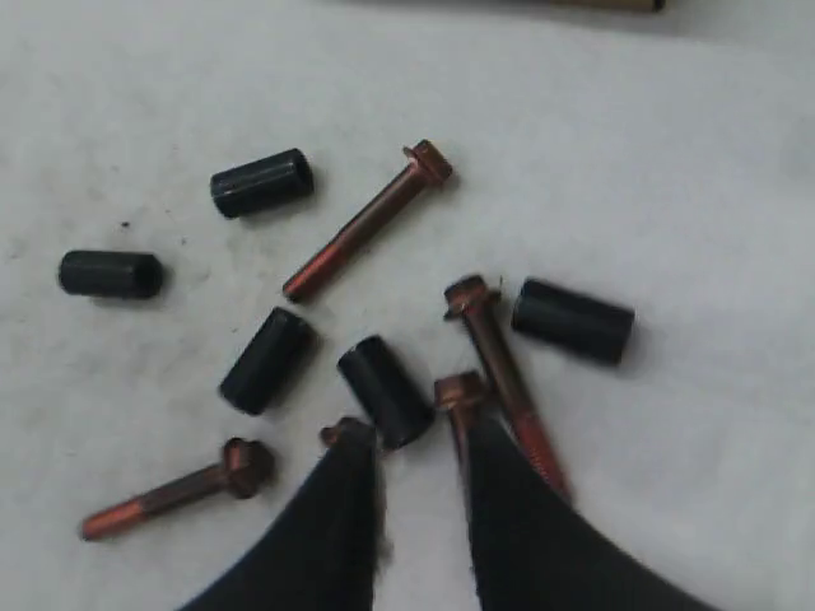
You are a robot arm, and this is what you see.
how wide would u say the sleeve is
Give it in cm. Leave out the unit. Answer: 1.8
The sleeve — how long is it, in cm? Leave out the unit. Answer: 3.7
